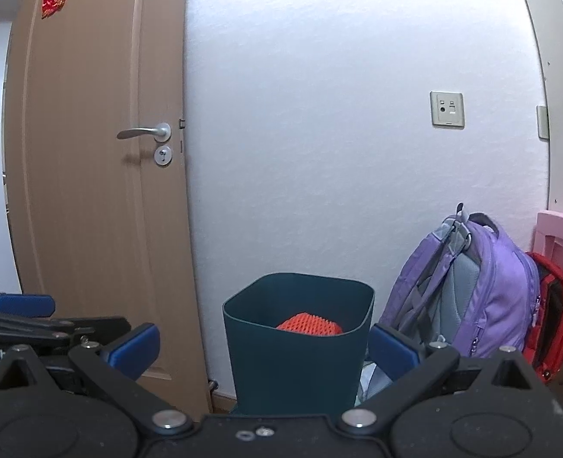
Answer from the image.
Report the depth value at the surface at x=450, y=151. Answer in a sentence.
The surface at x=450, y=151 lies at roughly 67.7 cm from the camera.
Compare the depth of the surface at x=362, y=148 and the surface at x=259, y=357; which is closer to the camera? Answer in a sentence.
For the surface at x=362, y=148 versus the surface at x=259, y=357, closer to the camera is the surface at x=259, y=357.
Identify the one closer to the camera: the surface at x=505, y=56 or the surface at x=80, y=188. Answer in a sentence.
The nearer to the camera, of the surface at x=505, y=56 and the surface at x=80, y=188, is the surface at x=505, y=56.
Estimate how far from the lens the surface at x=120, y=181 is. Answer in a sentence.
The z-distance from the camera to the surface at x=120, y=181 is 83.9 cm.
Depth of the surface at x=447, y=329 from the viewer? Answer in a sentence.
From the lens, the surface at x=447, y=329 is about 46.3 cm away.
